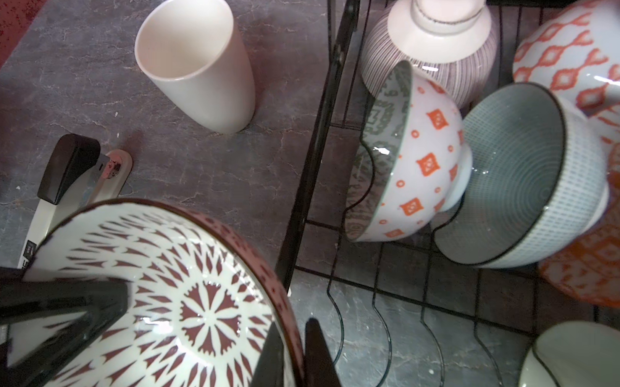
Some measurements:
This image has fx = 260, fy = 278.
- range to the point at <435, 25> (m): 0.193
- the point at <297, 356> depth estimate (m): 0.075
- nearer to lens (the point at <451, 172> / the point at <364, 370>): point at <451, 172>
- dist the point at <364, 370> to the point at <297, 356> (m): 0.171
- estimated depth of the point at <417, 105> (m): 0.134
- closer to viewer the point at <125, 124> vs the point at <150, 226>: point at <150, 226>
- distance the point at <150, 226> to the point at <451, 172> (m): 0.149
